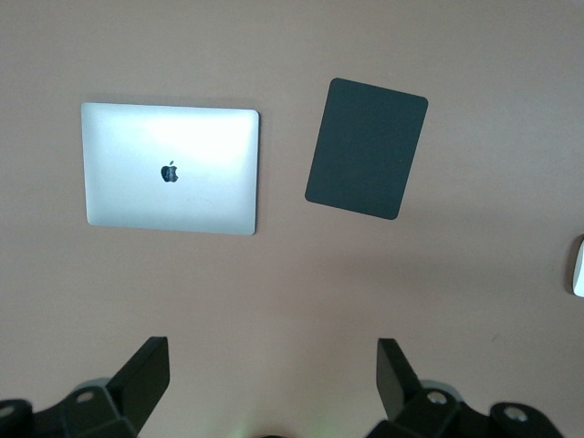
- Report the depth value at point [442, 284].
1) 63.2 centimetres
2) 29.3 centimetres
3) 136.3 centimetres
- 1)
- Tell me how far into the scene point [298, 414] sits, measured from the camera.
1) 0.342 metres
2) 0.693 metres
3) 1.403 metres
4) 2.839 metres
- 2)
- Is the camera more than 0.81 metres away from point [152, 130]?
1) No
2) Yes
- 1)
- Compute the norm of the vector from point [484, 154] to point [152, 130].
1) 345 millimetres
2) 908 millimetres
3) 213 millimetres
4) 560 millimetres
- 4)
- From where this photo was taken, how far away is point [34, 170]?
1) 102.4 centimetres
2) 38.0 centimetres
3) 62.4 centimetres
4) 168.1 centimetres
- 3)
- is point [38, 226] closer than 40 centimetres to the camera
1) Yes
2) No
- 2)
